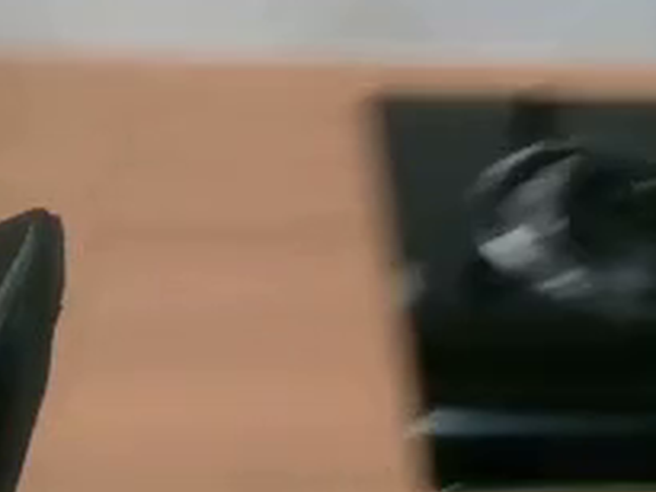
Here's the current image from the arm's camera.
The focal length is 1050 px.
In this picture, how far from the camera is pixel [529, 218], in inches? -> 28.1 in.
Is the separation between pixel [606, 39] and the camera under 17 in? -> No.
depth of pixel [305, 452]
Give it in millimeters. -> 541 mm.
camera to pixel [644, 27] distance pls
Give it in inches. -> 38.2 in.
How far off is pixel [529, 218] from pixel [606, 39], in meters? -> 0.340 m.
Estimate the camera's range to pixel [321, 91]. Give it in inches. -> 33.8 in.
